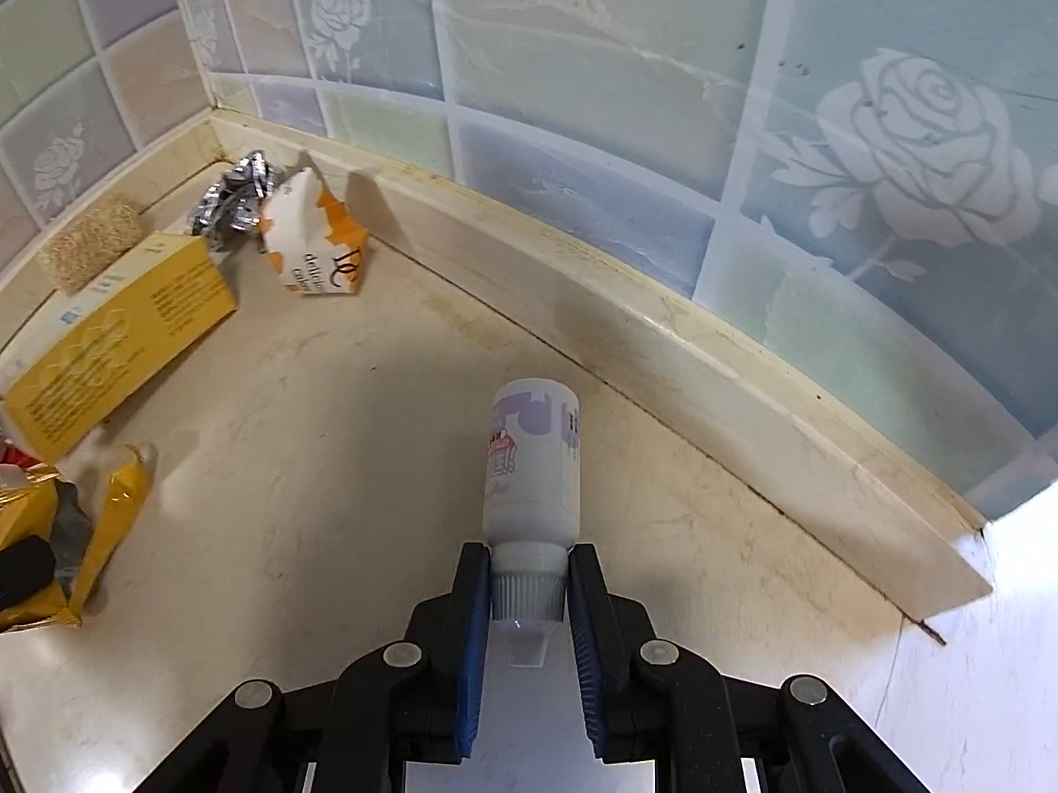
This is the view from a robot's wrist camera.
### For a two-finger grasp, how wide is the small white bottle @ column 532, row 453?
2.2 cm

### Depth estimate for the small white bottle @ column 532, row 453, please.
11.7 cm

